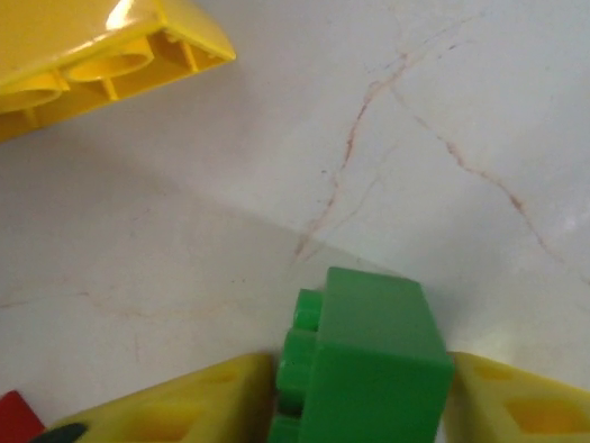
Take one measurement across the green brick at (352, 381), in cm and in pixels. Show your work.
True size ≈ 2.7 cm
Edge pixels: (279, 370), (445, 395)
Size in pixels = √((445 - 279)² + (395 - 370)²) = 168 px
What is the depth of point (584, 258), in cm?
8.8
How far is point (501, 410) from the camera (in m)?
0.067
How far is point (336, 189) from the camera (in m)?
0.085
